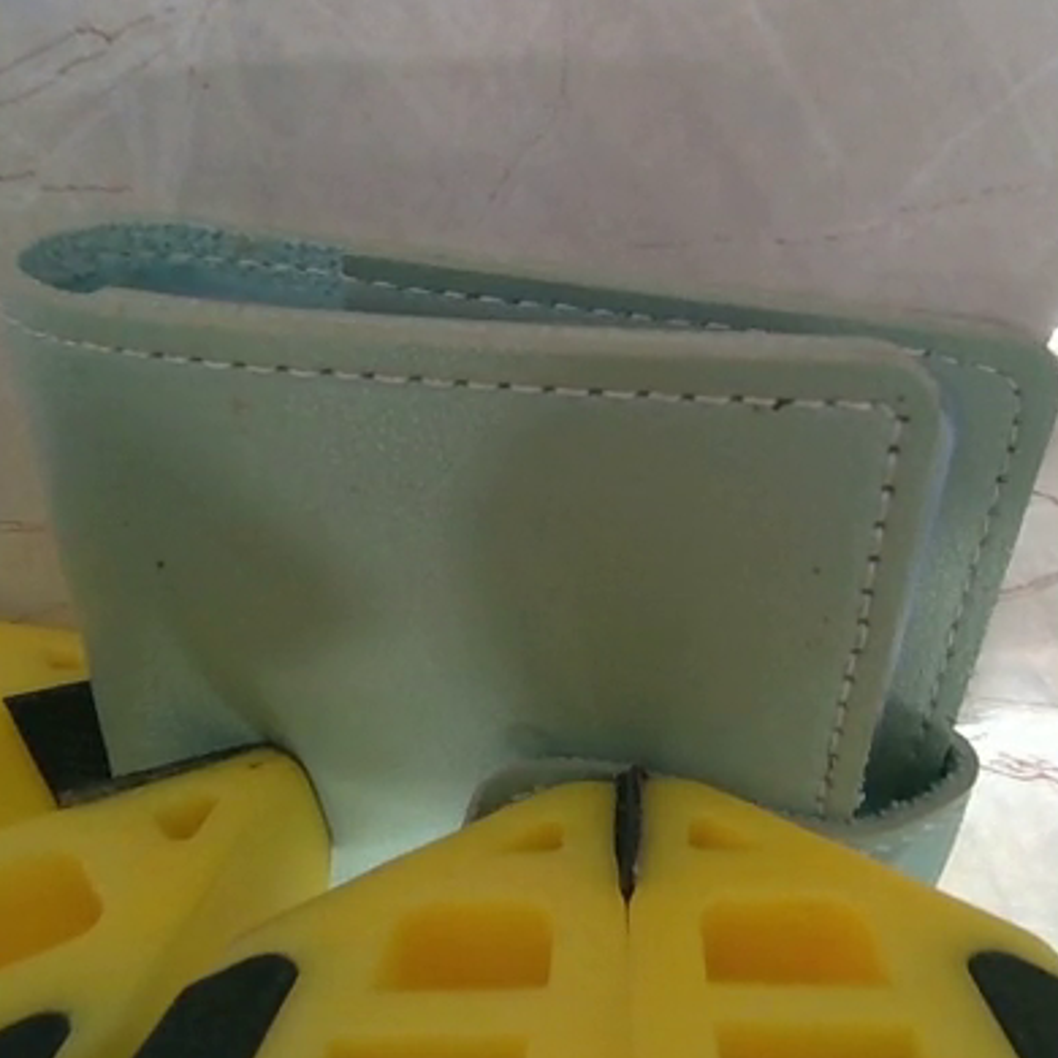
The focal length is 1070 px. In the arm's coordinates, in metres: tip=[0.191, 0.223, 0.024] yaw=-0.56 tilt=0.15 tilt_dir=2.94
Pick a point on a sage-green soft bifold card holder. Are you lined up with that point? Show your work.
Sage-green soft bifold card holder: pixel (462, 533)
Going straight down, the gripper lands at: (649, 688)
Gap right in the image ≈ -0.012 m
Gap up in the image ≈ 0.032 m
Image right, in the arm's axes = (cos(yaw), sin(yaw)) = (cos(-0.56), sin(-0.56)) = (0.847, -0.531)
Image up, in the arm's axes = (-sin(yaw), cos(yaw)) = (0.531, 0.847)
Move = gap right × image right + gap up × image up = -0.012 × (0.847, -0.531) + 0.032 × (0.531, 0.847) = (0.007, 0.033) m
Goal = tip + move = (0.191, 0.223) + (0.007, 0.033) = (0.198, 0.256) m
Length of the move = √(0.007² + 0.033²) = 0.034 m
Lined up (within 0.02 m)? 0.034 ≥ 0.02, so no
